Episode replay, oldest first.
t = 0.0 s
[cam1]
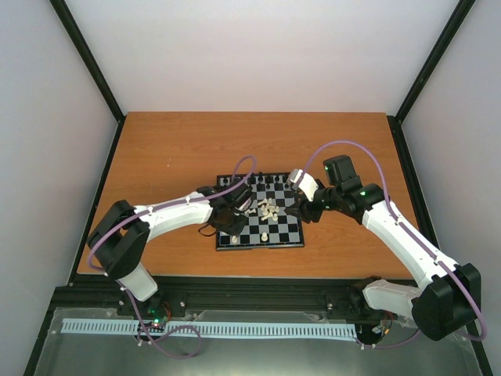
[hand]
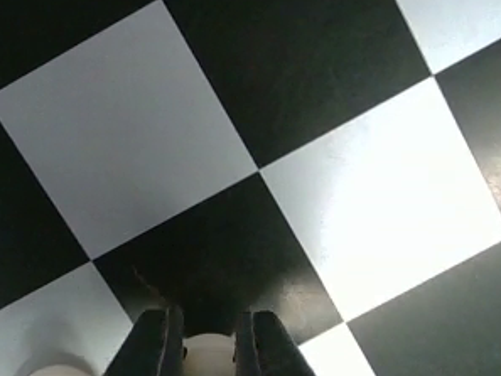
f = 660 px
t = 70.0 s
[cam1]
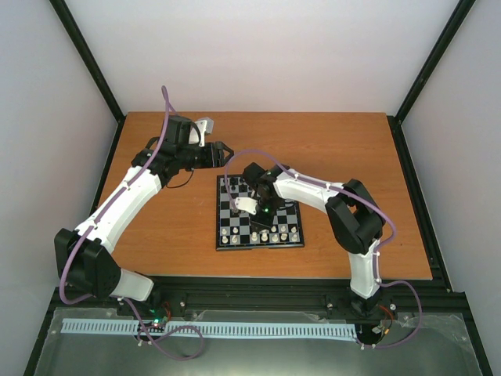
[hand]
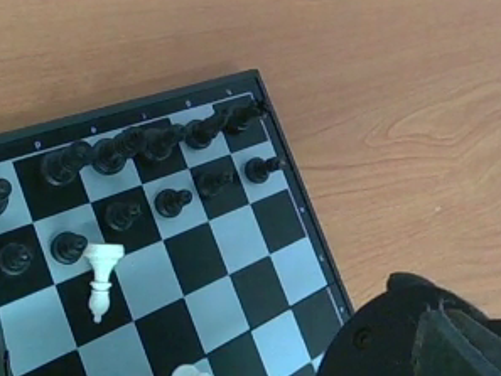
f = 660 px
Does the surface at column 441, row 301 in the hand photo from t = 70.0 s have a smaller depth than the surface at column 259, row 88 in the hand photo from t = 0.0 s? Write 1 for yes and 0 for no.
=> 0
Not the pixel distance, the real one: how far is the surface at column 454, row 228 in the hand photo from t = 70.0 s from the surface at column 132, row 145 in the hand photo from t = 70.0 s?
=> 0.286 metres
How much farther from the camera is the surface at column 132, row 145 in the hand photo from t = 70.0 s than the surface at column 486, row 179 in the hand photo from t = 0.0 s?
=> 0.233 metres
